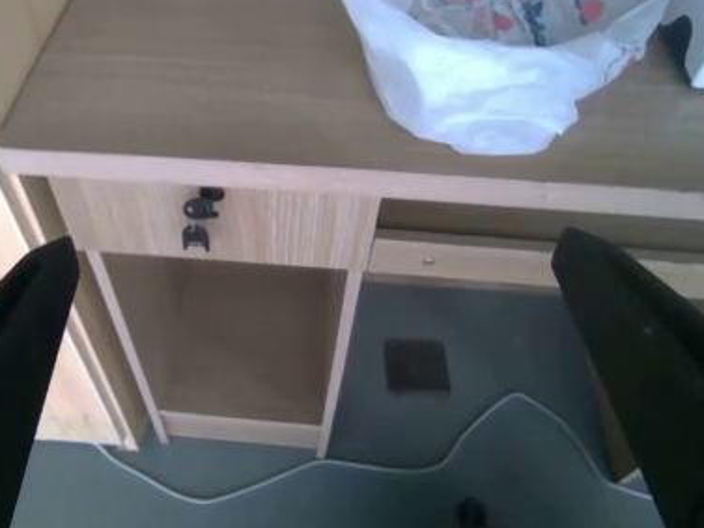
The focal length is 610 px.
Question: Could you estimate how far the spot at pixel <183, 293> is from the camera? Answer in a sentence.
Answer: The camera is 102.2 cm from the spot at pixel <183, 293>.

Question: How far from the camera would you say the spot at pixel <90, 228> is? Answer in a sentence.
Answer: That's 56.0 cm.

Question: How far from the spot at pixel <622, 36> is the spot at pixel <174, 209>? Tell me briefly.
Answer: Close to 41.7 cm.

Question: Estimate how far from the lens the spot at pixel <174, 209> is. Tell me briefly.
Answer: 53.7 cm or so.

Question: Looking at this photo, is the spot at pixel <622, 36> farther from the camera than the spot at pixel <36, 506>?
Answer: Nope

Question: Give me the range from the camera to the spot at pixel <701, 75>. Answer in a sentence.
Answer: I'd estimate 59.7 cm.

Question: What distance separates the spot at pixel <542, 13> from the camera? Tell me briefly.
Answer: Roughly 64.8 cm.

